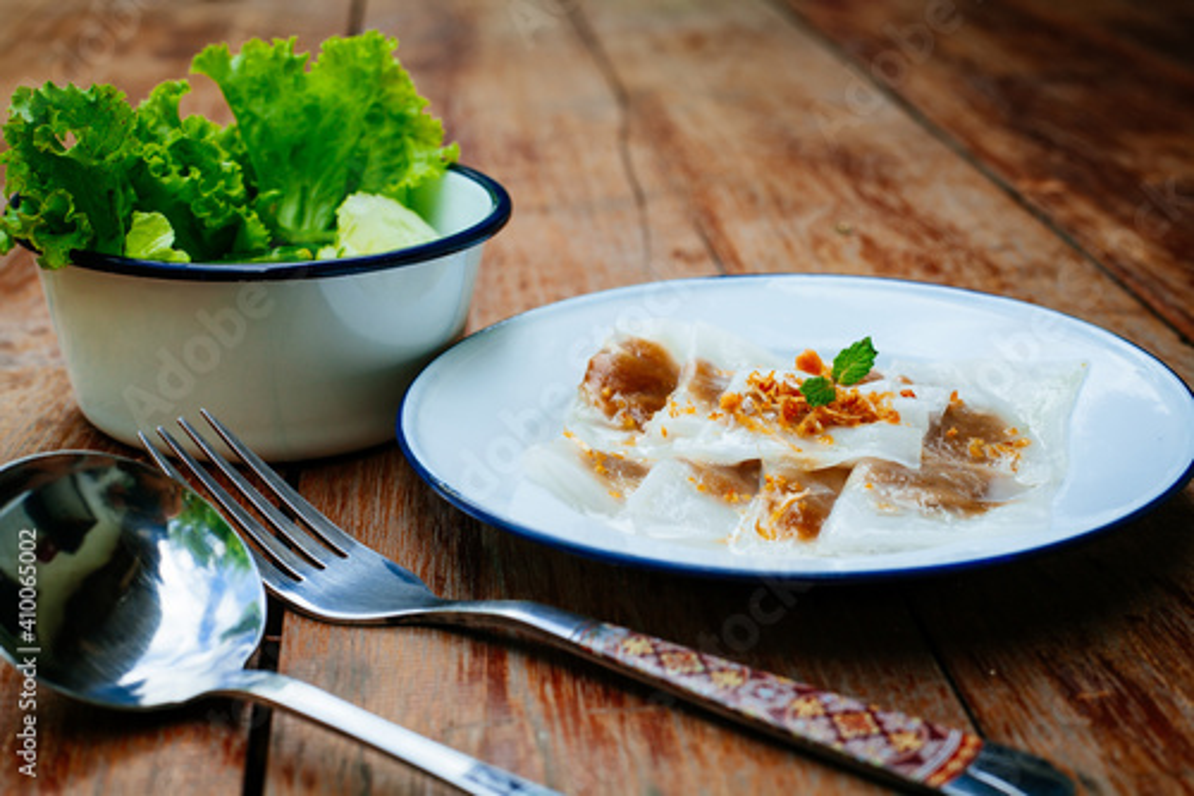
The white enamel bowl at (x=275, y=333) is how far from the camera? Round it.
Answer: The white enamel bowl at (x=275, y=333) sits about 20 inches away.
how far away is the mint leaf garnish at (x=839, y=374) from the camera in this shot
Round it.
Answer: Approximately 19 inches.
